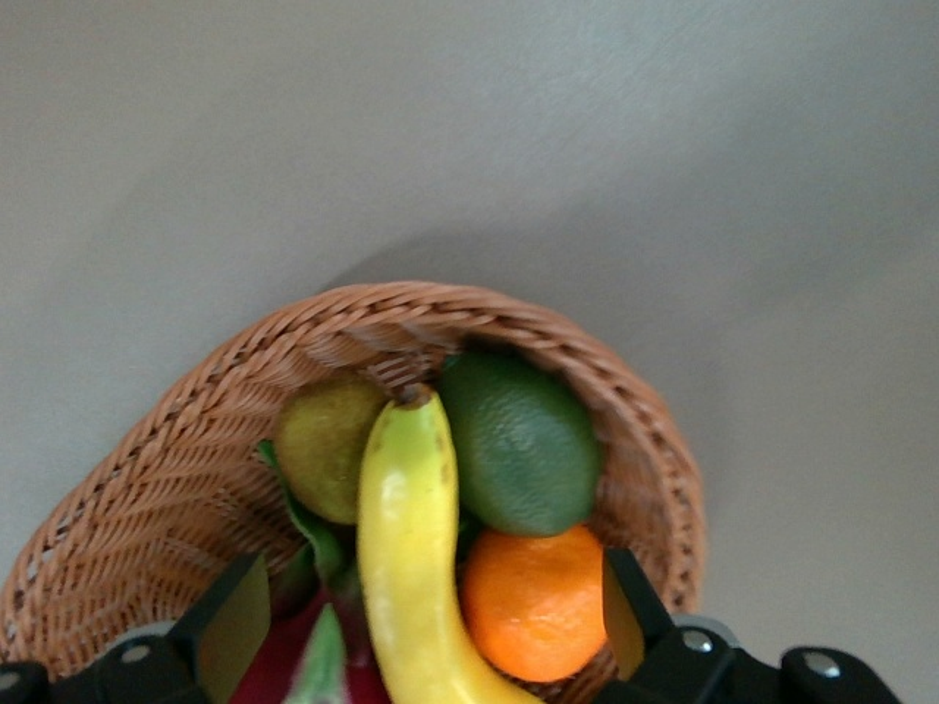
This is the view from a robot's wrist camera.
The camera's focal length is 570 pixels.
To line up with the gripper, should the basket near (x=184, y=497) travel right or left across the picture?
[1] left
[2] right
2

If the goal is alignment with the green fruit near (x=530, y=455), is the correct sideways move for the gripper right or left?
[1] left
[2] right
2

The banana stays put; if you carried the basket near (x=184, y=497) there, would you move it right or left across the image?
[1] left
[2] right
2

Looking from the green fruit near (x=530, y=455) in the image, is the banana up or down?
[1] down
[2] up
1

